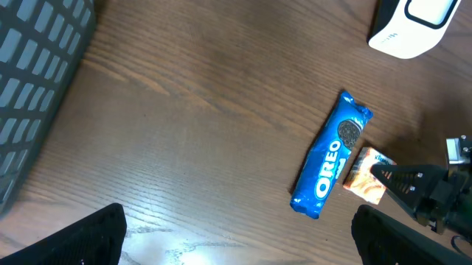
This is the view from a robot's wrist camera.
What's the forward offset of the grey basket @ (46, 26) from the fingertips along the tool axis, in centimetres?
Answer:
16.7
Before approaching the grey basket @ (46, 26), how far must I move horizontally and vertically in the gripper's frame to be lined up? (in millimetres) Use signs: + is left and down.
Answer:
[175, -64]
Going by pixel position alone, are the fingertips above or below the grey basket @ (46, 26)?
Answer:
below
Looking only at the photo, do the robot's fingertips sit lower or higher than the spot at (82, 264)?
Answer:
higher
